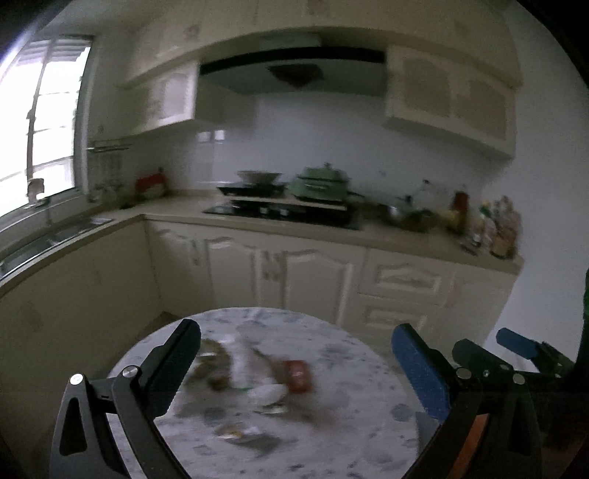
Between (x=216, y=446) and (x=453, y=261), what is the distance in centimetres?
110.1

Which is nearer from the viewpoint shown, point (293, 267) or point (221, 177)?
point (293, 267)

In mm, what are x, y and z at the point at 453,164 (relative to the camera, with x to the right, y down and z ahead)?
(1045, -611, 1193)

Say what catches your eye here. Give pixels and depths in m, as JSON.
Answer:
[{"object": "round table", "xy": [353, 438], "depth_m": 0.261}, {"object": "counter", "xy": [405, 235], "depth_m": 1.022}, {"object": "stove", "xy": [283, 212], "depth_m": 1.133}]

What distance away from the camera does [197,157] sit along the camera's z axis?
1.617 m

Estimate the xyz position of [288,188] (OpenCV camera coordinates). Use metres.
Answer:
(-0.034, -0.362, 1.213)

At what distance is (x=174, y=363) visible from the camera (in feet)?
0.272

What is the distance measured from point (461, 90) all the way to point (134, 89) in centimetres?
226.1

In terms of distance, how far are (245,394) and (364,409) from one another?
0.647 ft

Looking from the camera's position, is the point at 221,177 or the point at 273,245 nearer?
the point at 273,245

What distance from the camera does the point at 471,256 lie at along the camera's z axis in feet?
2.852

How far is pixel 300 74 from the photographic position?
99.0 cm

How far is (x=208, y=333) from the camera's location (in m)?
0.457

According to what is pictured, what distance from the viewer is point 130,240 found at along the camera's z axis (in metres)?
1.092

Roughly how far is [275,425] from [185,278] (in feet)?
3.947

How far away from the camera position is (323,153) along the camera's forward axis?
141.4cm

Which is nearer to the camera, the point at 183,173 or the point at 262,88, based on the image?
the point at 262,88

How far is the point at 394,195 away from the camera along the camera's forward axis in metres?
1.394
